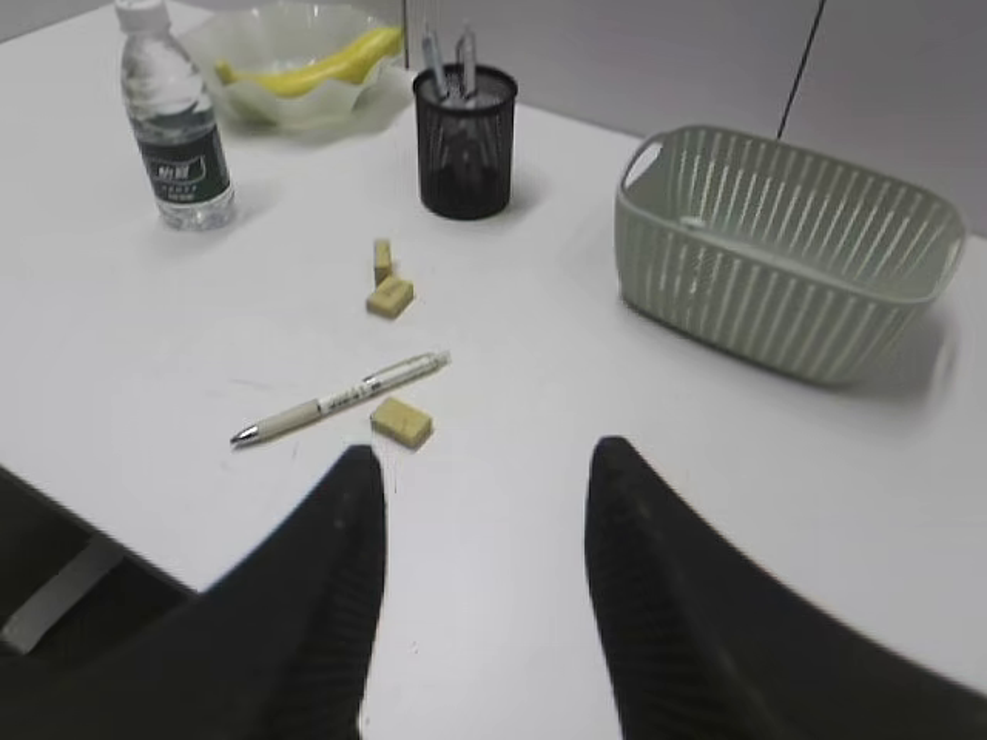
which way to nudge the arm for the eraser at (398, 421), left or right
Answer in a sentence.
To center on the eraser at (398, 421), the arm must translate left.
State the lateral offset of the pen at (343, 400) with respect to the gripper tips. Answer in a sentence.
Centering the tool tip on the pen at (343, 400) calls for a sideways translation of 0.084 m left.
How far in front of the tool tip does the eraser at (398, 421) sit along the tool axis, ignoring sideways offset? Answer in a sentence.
Along the tool axis, the eraser at (398, 421) sits beyond the tool tip by 0.290 m.
From the tips of the fingers, how far forward along the approach axis is the pen at (343, 400)? Answer in a sentence.
The approach-axis offset between the TCP and the pen at (343, 400) is 0.311 m.
